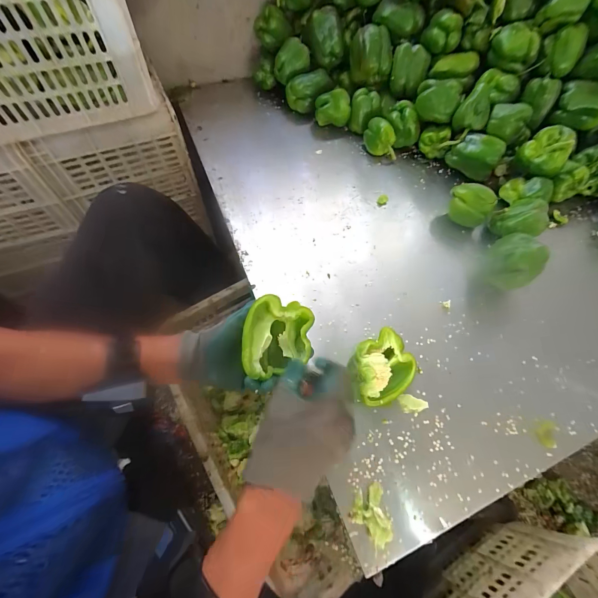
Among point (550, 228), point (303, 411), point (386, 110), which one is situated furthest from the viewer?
point (386, 110)

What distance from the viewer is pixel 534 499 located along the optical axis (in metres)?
0.70

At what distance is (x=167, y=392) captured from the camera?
0.78 metres

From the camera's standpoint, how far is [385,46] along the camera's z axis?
0.73 metres

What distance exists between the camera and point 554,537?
504mm

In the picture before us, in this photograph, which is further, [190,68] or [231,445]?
[190,68]

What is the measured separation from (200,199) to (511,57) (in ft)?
2.65

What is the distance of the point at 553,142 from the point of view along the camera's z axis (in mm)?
607

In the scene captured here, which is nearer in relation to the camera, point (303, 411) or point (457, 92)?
point (303, 411)

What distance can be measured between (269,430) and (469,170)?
74.5 centimetres

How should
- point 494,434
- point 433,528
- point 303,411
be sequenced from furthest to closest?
1. point 494,434
2. point 433,528
3. point 303,411

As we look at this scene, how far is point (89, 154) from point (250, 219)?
1.108 feet

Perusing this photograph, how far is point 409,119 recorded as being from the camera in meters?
0.70

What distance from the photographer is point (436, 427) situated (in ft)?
1.39

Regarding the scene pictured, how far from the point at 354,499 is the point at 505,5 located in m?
1.05

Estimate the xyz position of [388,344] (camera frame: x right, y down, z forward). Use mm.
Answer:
(135, 69, 435)

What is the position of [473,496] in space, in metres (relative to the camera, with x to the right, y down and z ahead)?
(0.232, 0.263, 0.385)

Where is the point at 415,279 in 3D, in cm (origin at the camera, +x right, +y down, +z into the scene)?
(21.9, -3.7, 54.5)

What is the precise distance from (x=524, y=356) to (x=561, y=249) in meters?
0.29

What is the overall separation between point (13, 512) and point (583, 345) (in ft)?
2.58

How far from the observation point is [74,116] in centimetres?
50.7

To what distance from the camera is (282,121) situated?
78.0cm

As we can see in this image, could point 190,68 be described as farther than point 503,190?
Yes
